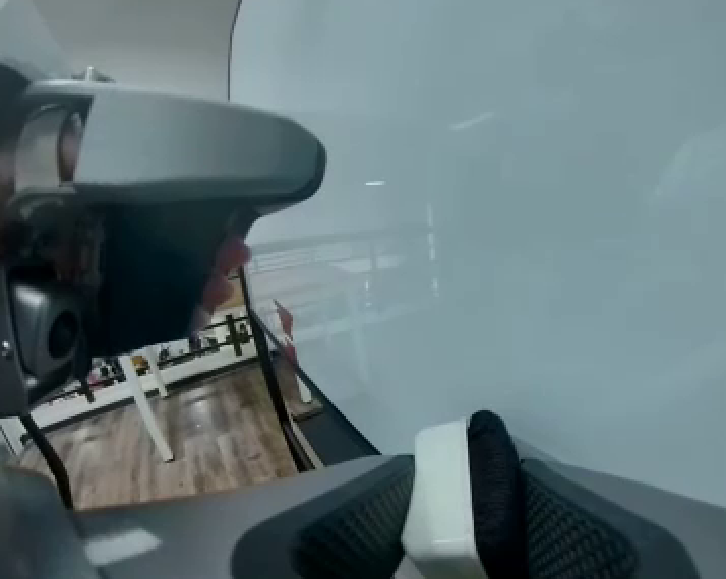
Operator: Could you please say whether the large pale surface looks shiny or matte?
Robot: Shiny, with faint reflections
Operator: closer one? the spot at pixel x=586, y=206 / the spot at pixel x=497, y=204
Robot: The spot at pixel x=586, y=206.
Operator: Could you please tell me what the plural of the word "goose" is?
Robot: Geese
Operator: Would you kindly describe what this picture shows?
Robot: It shows a close view of gray gripper hardware with dark textured pads in front of a large, pale, glossy surface, with a wood-look floor and white posts visible in the background.
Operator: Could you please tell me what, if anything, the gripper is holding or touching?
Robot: The gripper seems to have a white and black block-like piece between its dark textured pads, though it may be part of the gripper itself.
